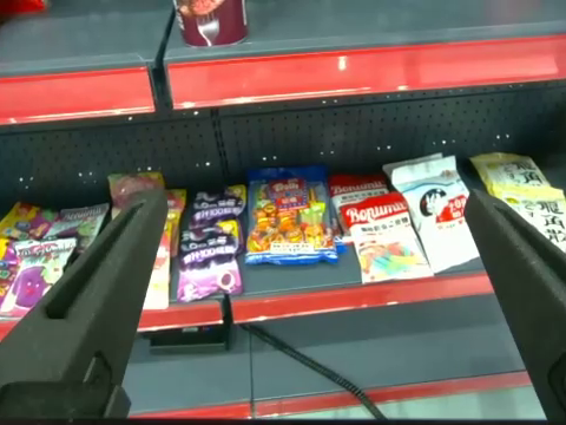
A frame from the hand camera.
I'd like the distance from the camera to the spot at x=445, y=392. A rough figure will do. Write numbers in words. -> nine hundred thirty-five millimetres
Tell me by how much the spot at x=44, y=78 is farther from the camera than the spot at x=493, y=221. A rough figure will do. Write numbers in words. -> two hundred forty millimetres
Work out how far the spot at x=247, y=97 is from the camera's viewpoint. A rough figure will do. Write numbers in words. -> three hundred fifty-eight millimetres
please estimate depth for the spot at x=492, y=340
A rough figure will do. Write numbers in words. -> nine hundred seventy-one millimetres
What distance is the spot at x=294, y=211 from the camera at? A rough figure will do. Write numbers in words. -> seven hundred eighteen millimetres
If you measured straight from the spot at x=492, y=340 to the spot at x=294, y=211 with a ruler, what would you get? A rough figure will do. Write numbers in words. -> six hundred fifty-seven millimetres
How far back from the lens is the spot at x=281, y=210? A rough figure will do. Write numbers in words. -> seven hundred twenty-one millimetres
